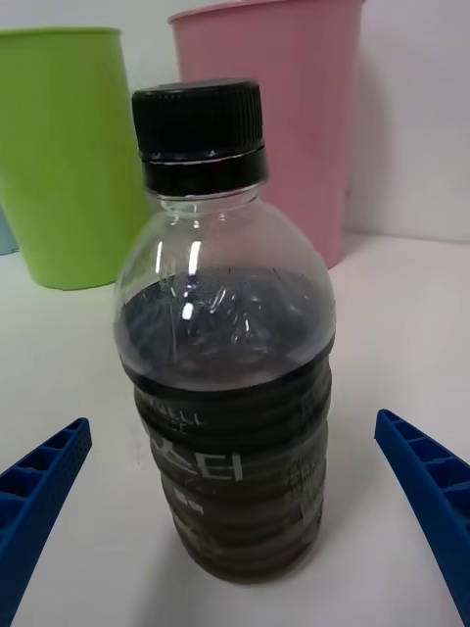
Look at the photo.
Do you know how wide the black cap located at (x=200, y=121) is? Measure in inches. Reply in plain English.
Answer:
roughly 1.1 inches
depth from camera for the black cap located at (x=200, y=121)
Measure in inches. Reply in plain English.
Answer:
I'd estimate 3.1 inches.
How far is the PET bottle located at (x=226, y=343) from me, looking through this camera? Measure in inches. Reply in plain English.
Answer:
I'd estimate 3.7 inches.
